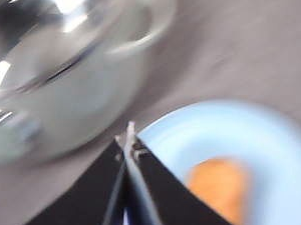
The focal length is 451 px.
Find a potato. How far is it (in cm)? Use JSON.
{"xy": [220, 188], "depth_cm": 36.7}
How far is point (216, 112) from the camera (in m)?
0.449
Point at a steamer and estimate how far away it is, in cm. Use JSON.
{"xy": [25, 33], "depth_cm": 55.7}
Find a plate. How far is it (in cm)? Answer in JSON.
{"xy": [299, 173], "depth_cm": 41.3}
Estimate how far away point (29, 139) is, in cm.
41.1
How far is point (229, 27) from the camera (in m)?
0.531
